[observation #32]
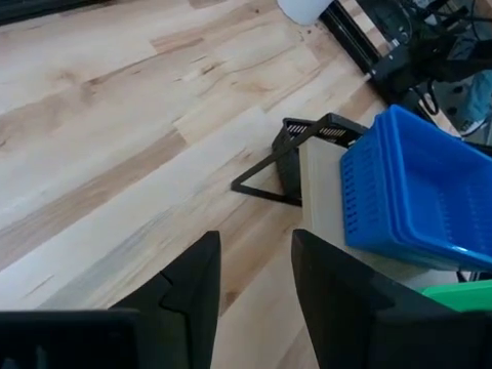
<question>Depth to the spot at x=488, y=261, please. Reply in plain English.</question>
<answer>Maybe 10.4 inches.</answer>
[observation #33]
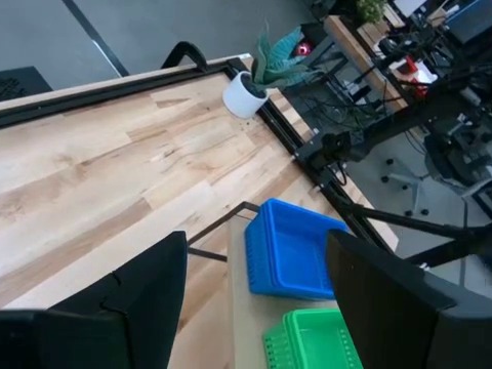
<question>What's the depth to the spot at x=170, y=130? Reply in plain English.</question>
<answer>27.0 inches from the camera.</answer>
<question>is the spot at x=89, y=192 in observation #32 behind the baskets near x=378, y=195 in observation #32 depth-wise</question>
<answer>Yep</answer>
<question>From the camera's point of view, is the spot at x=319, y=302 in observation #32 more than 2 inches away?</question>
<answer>Yep</answer>
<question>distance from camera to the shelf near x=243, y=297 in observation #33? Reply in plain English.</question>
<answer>That's 16.3 inches.</answer>
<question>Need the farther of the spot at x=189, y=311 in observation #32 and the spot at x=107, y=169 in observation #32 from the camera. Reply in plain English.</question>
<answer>The spot at x=107, y=169 in observation #32, I'd say.</answer>
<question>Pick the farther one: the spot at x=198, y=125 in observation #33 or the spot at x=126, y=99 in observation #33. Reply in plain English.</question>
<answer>The spot at x=198, y=125 in observation #33 is more distant.</answer>
